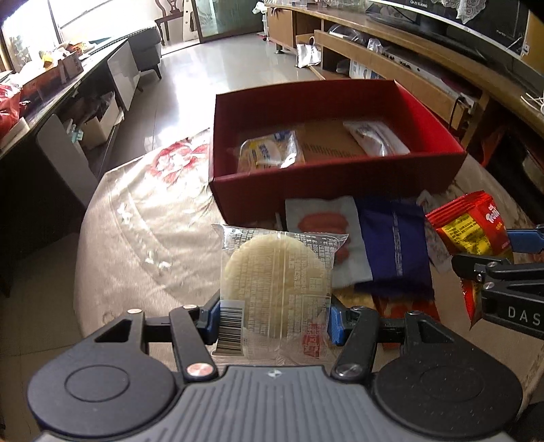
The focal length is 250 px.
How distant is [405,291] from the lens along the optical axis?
19.2cm

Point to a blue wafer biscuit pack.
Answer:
(394, 248)

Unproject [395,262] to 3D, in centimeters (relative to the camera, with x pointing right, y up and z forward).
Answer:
(10.5, -2.3, 20.0)

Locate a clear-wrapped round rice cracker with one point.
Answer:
(276, 279)

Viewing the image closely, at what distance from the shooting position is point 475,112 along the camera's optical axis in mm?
341

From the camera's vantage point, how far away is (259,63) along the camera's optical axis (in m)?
1.27

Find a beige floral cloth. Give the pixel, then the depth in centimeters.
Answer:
[146,238], 25.9 centimeters

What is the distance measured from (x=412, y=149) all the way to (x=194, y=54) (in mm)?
2027

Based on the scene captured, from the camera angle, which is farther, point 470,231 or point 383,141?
point 383,141

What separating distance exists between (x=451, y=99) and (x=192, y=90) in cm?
118.0

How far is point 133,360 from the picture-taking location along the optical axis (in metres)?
0.06

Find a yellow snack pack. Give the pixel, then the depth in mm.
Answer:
(269, 153), 265 mm

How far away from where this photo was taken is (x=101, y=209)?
0.29m

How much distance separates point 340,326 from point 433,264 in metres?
0.18

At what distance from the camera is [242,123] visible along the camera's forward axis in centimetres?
33.2

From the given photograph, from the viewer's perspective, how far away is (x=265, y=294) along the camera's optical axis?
115 mm

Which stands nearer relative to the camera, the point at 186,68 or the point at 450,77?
the point at 450,77

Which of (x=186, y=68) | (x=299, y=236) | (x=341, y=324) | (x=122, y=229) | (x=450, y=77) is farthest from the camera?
(x=186, y=68)

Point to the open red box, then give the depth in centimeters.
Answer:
(340,184), 22.7 centimeters

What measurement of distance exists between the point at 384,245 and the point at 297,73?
1.25 metres

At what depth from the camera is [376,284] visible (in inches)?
7.73

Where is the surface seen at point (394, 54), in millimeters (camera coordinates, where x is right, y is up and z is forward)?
(309, 465, 472)
